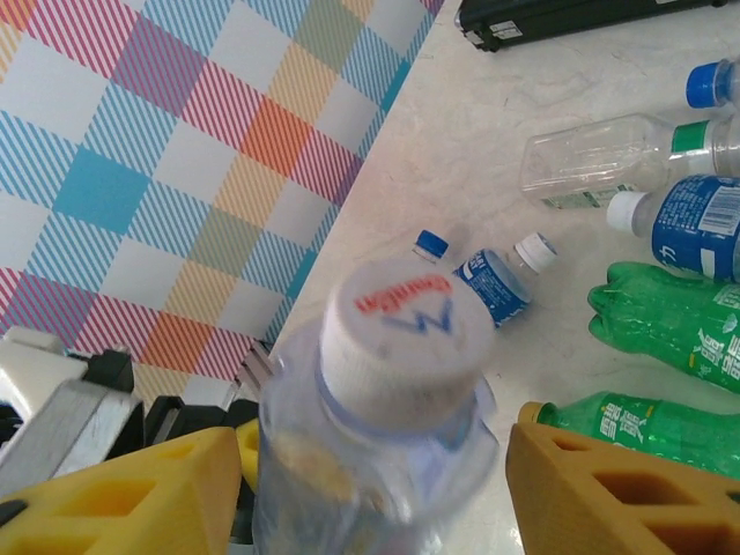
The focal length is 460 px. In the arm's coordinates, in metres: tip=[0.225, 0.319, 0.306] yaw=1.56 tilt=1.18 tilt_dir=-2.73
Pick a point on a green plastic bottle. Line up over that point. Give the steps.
Green plastic bottle: at (679, 320)
Spot straight below the gripper: (722, 517)
Gap right in the picture ≈ 0.027 m, after correcting for the viewing angle (in raw pixels, the point is left of the landing spot)
Gap up in the picture ≈ 0.097 m
Picture right, in the arm's axes = (cos(yaw), sin(yaw)) = (cos(1.56), sin(1.56)) = (0.011, 1.000)
Picture up, in the arm's axes = (-sin(yaw), cos(yaw)) = (-1.000, 0.011)
Move = gap right · picture right + gap up · picture up = 0.027 · (0.011, 1.000) + 0.097 · (-1.000, 0.011) = (-0.097, 0.028) m
Goal = tip + move = (0.225, 0.319) + (-0.097, 0.028) = (0.128, 0.347) m
Length of the move = √((-0.097)² + 0.028²) = 0.101 m
Lined up before the move (within 0.02 m)? 0.101 ≥ 0.02, so no
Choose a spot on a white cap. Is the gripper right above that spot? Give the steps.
White cap: at (535, 249)
Spot straight below the gripper: (722, 517)
Gap right in the picture ≈ -0.049 m
Gap up in the picture ≈ 0.193 m
Picture right, in the arm's axes = (cos(yaw), sin(yaw)) = (cos(1.56), sin(1.56)) = (0.011, 1.000)
Picture up, in the arm's axes = (-sin(yaw), cos(yaw)) = (-1.000, 0.011)
Move = gap right · picture right + gap up · picture up = -0.049 · (0.011, 1.000) + 0.193 · (-1.000, 0.011) = (-0.194, -0.047) m
Goal = tip + move = (0.225, 0.319) + (-0.194, -0.047) = (0.031, 0.272) m
Length of the move = √((-0.194)² + (-0.047)²) = 0.200 m
Lined up (within 0.02 m)? 0.200 ≥ 0.02, so no
